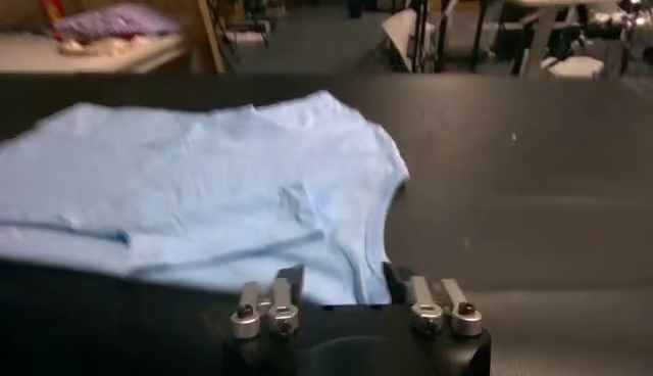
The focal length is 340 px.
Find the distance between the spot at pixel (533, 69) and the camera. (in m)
Approximately 1.49 m
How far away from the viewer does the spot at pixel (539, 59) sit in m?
Approximately 1.47 m
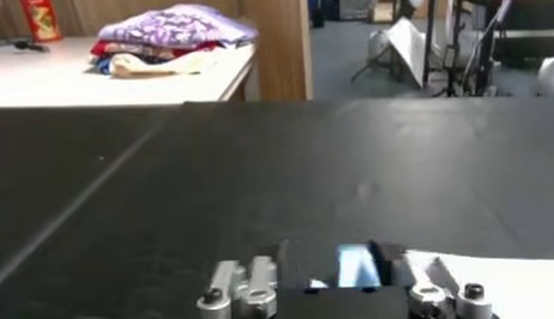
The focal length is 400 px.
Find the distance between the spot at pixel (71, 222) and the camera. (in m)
Approximately 0.33 m
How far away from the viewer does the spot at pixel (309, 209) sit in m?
Approximately 0.32 m
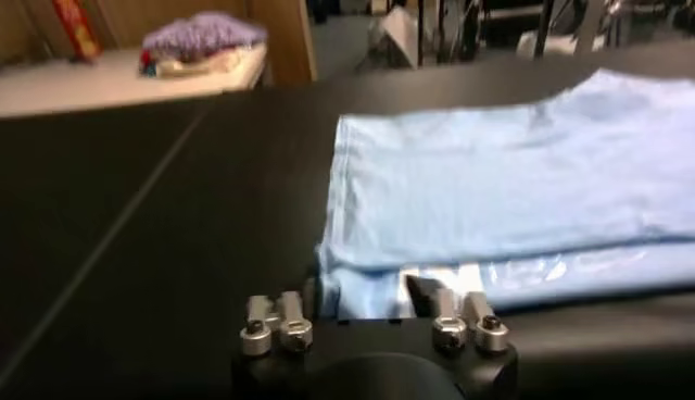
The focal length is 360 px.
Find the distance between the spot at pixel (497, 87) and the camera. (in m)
Approximately 0.61 m
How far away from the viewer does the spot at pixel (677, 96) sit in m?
Approximately 0.50 m
